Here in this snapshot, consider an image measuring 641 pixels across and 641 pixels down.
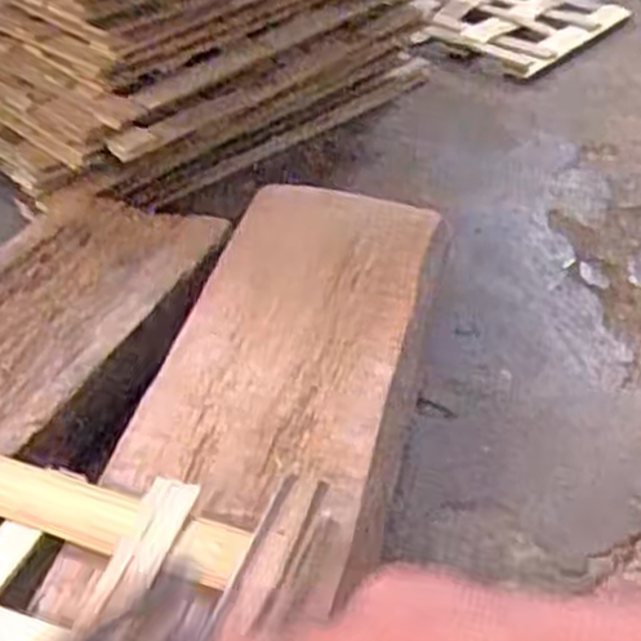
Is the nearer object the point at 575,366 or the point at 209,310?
the point at 209,310

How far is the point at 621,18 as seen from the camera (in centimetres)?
98.4

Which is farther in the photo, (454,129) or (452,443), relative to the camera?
(454,129)

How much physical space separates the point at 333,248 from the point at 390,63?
13.15 inches

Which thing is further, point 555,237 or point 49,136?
point 555,237

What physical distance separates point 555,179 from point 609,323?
6.41 inches

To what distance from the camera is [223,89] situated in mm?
653

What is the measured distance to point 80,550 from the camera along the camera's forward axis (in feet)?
1.280

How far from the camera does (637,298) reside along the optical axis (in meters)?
0.624

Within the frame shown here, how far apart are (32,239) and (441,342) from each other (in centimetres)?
24.5

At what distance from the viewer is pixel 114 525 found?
393mm

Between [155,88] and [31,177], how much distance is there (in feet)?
0.338

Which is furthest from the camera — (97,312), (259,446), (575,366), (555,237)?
(555,237)

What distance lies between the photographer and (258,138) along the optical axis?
709 mm

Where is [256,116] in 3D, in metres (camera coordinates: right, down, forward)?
(-0.047, -0.147, 0.698)

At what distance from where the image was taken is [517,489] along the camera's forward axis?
49.7 centimetres

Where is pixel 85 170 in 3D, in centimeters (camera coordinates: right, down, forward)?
(-14.8, -9.5, 60.8)

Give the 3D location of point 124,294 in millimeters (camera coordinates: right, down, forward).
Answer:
(-105, -14, 519)

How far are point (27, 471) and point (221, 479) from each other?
0.083 m

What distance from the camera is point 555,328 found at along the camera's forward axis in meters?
0.595

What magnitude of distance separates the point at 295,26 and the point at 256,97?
0.185 feet

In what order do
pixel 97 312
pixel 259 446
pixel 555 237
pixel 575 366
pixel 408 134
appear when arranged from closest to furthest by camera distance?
pixel 259 446, pixel 97 312, pixel 575 366, pixel 555 237, pixel 408 134

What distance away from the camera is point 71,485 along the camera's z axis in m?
0.409
